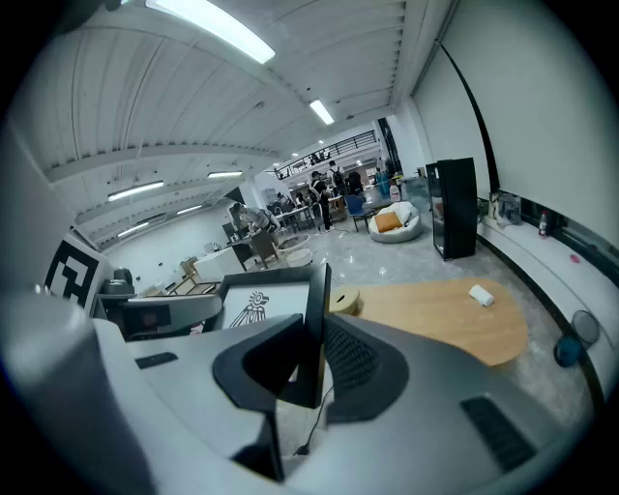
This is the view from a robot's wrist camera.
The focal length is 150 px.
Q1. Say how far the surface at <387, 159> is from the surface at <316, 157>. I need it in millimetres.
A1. 3283 millimetres

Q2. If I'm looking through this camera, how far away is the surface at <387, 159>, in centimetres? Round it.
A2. 574 centimetres

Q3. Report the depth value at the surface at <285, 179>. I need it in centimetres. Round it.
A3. 569 centimetres

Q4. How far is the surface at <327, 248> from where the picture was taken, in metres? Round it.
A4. 2.82 metres

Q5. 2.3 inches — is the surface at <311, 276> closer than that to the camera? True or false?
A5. false

